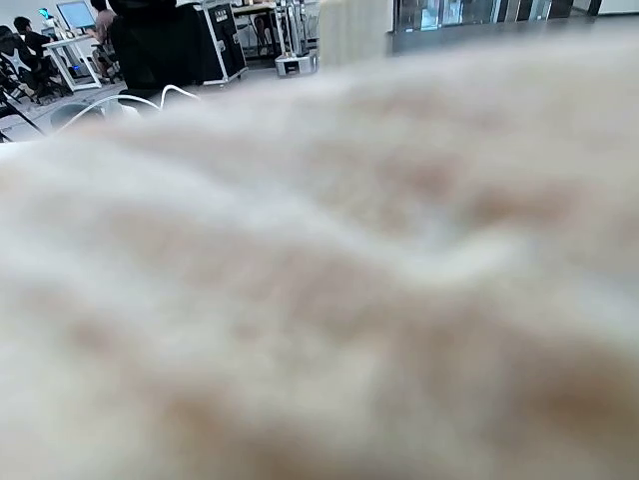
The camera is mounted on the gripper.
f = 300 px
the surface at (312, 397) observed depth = 2.2 inches.
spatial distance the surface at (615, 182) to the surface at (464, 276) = 2.0 inches.
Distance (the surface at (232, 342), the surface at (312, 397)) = 0.8 inches.
